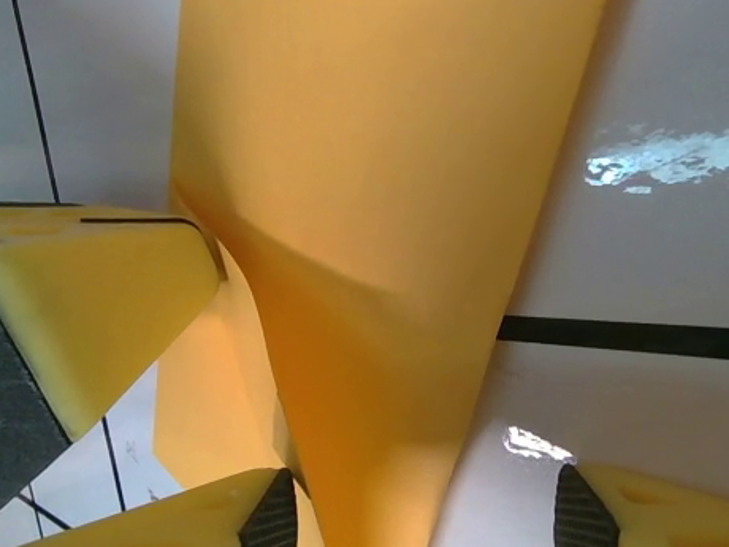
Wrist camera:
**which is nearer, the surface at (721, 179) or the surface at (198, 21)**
The surface at (721, 179), it seems.

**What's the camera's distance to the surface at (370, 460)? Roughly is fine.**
Around 121 millimeters.

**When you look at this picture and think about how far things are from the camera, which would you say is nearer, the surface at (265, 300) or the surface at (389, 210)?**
It looks like the surface at (389, 210) is nearer.

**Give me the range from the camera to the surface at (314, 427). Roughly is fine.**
131 millimeters, roughly.

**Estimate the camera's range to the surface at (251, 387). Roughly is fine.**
I'd say 146 millimeters.

